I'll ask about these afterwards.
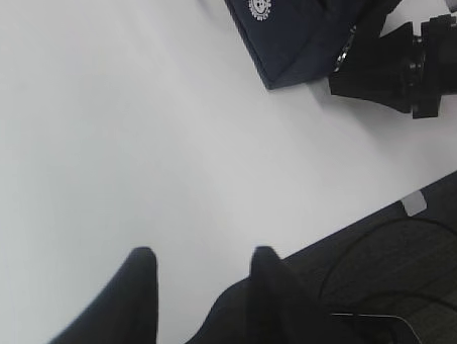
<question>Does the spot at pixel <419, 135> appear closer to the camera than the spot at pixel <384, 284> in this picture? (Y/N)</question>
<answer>Y</answer>
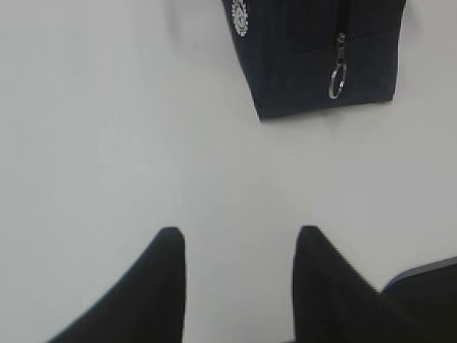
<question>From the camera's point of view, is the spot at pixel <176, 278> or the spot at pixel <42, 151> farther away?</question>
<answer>the spot at pixel <42, 151></answer>
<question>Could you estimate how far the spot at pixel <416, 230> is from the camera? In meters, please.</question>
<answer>0.362 m</answer>
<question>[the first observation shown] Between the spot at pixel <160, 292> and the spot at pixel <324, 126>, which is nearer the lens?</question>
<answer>the spot at pixel <160, 292></answer>
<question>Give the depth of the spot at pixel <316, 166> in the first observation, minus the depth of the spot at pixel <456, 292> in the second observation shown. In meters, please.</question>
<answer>0.182 m</answer>
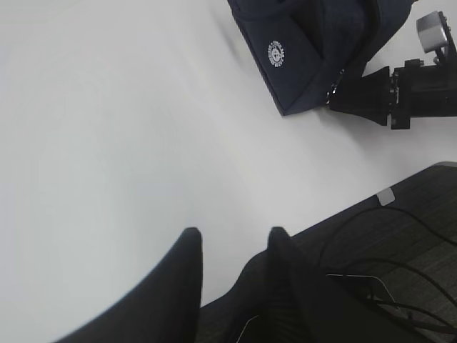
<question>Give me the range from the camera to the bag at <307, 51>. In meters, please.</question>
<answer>0.427 m</answer>
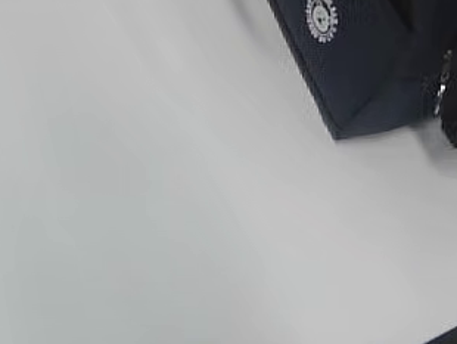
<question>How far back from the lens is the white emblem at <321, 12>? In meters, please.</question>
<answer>0.503 m</answer>
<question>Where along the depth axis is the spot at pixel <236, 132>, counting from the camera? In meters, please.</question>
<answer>0.546 m</answer>
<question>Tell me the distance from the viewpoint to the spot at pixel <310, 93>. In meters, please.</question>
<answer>0.564 m</answer>
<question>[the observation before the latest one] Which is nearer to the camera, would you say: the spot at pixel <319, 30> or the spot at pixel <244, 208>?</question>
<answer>the spot at pixel <319, 30></answer>
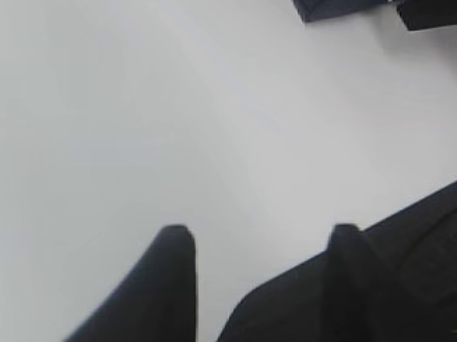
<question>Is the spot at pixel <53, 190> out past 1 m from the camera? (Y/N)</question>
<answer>N</answer>
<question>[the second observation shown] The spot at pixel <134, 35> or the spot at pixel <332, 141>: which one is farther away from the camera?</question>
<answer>the spot at pixel <134, 35></answer>
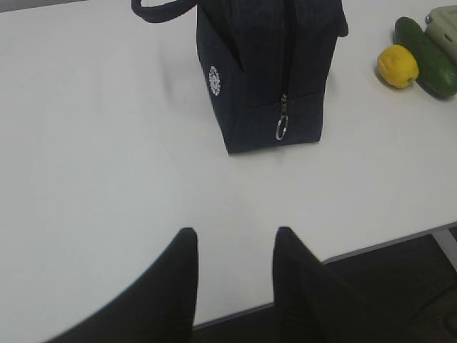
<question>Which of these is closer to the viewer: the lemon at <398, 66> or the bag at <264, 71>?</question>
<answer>the bag</answer>
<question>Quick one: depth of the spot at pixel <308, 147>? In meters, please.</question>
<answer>0.429 m</answer>
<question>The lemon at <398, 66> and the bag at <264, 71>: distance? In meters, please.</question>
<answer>0.244 m</answer>
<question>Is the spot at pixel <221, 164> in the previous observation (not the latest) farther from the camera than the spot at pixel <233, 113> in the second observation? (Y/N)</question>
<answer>Y</answer>
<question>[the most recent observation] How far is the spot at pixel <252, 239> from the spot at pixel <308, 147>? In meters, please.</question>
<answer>0.142 m</answer>
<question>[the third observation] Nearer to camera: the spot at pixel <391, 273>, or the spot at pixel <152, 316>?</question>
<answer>the spot at pixel <152, 316></answer>
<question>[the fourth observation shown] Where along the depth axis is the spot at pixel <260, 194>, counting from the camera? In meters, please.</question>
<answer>0.526 m</answer>
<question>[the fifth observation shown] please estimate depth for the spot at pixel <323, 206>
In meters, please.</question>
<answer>0.503 m</answer>
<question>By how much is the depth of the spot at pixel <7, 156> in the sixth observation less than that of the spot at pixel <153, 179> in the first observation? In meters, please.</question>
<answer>0.083 m</answer>
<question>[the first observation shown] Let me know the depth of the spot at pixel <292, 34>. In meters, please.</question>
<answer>0.463 m</answer>
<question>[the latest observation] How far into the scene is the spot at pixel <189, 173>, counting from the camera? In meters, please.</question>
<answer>0.402 m</answer>
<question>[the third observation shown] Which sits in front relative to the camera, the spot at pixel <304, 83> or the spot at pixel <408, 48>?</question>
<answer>the spot at pixel <304, 83></answer>
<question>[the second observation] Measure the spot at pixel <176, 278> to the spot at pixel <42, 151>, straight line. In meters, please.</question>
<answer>0.331 m</answer>
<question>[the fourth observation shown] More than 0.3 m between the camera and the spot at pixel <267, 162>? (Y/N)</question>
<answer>Y</answer>
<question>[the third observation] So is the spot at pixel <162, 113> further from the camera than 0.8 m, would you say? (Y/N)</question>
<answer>N</answer>
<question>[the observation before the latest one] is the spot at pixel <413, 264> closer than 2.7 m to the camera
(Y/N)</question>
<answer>Y</answer>
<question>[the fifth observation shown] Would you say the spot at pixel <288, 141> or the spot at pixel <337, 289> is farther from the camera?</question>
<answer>the spot at pixel <288, 141></answer>
